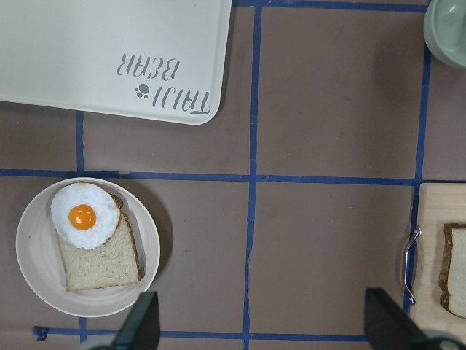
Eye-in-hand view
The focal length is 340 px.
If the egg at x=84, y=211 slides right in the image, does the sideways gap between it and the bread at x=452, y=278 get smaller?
Yes.
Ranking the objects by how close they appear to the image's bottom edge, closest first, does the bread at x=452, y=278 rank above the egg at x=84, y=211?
Yes.
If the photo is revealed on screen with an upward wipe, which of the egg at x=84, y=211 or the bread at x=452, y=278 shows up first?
The bread.
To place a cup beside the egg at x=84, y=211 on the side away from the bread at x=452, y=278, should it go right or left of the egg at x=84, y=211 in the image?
Left.
